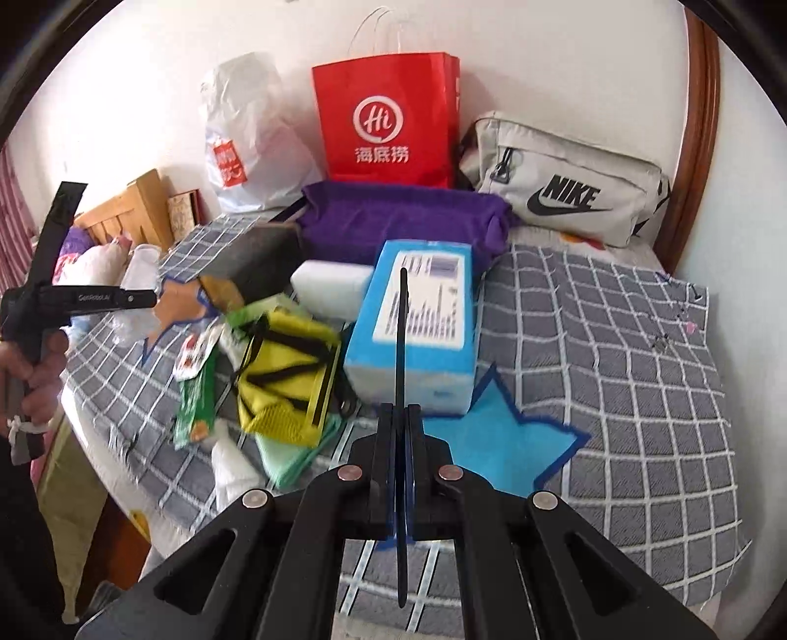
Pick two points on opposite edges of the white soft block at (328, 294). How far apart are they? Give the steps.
Actual span ~ 5.4 cm
Opposite edges: (326, 317), (333, 262)
Span in pixels = sqrt((333 - 326)**2 + (317 - 262)**2) = 55 px
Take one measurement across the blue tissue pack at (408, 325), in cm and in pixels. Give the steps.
Actual span ~ 8.6 cm
Opposite edges: (356, 322), (474, 330)
Span in pixels = sqrt((474 - 356)**2 + (330 - 322)**2) = 118 px
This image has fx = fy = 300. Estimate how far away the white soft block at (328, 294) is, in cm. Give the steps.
Distance from the camera = focal length * actual span / span in pixels = 300 * 5.4 / 55 = 29.5 cm
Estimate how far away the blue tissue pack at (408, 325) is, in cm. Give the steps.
Distance from the camera = focal length * actual span / span in pixels = 300 * 8.6 / 118 = 21.9 cm
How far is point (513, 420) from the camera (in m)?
0.218
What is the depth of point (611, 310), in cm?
30.1
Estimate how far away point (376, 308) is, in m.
0.233
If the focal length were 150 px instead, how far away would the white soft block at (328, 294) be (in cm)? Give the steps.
Distance from the camera = focal length * actual span / span in pixels = 150 * 5.4 / 55 = 14.7 cm
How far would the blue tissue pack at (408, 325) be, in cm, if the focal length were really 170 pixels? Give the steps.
Distance from the camera = focal length * actual span / span in pixels = 170 * 8.6 / 118 = 12.4 cm
